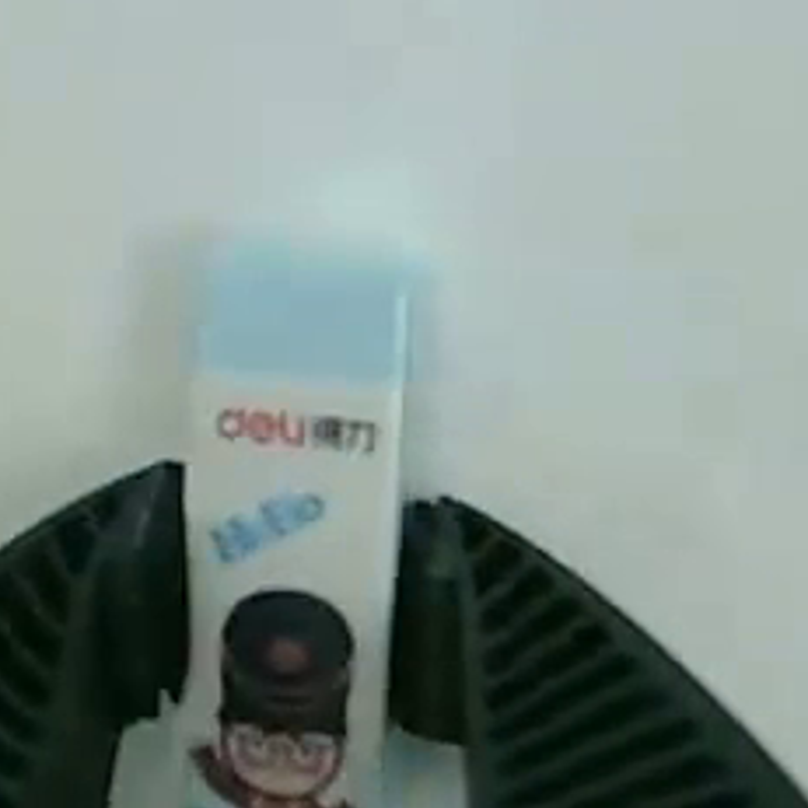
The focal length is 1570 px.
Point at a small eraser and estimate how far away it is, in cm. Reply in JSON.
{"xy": [302, 337], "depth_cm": 13.1}
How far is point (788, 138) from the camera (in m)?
0.133
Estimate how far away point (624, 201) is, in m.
0.136
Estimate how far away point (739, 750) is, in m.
0.099
